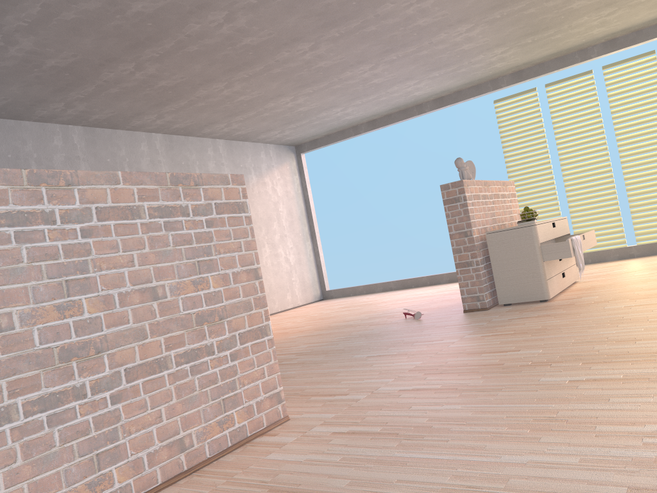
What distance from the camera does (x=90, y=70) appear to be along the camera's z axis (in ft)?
15.0

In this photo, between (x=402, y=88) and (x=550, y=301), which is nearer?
(x=550, y=301)

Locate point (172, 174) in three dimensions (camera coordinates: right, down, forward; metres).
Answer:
(-0.58, -0.27, 2.10)

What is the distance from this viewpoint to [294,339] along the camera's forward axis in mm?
4942

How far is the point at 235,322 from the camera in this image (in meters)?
2.24

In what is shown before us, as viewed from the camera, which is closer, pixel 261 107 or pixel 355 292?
pixel 261 107

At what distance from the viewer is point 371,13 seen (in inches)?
177

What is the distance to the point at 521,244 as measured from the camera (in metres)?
4.43

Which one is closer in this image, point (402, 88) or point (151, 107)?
point (151, 107)

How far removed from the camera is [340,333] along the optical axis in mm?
4764

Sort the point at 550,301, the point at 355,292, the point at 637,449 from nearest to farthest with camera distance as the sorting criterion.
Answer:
the point at 637,449, the point at 550,301, the point at 355,292

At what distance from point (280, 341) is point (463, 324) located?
5.46 feet

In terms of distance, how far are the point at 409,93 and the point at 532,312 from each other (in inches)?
154

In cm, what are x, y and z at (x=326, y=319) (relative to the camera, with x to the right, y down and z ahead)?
(-2, 78, 606)

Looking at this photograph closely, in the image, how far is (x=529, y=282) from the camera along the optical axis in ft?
14.5

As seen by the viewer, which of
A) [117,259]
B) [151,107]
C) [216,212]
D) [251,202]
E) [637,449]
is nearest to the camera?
[637,449]

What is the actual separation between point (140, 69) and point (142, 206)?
10.6ft

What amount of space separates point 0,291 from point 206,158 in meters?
6.02

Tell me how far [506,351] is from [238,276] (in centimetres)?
149

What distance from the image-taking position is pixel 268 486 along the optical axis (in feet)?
5.61

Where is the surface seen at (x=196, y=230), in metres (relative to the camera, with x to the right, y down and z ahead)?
(-0.50, -0.06, 2.15)

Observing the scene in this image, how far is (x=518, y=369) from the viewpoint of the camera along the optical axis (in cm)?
253

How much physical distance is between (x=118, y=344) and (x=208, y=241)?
0.55 metres
